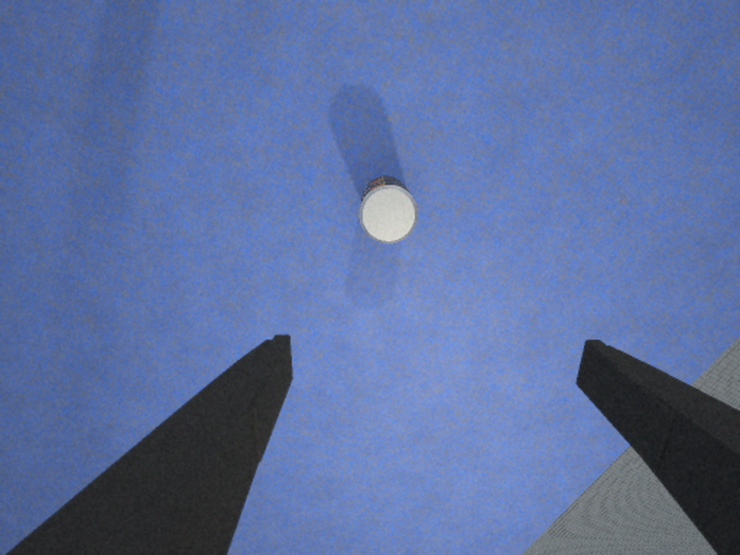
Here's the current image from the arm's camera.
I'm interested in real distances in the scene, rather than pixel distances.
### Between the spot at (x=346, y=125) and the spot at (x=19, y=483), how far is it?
37.2 in

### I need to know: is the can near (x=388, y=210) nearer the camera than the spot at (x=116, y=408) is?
yes

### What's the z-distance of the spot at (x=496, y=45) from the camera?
17.3 in

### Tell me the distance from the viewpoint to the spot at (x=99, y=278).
21.8 in

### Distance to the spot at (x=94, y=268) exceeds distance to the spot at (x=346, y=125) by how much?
3.0 in

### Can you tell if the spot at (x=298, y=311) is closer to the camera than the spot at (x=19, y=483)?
yes

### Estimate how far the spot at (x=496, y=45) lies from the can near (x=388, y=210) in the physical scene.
10.1 in

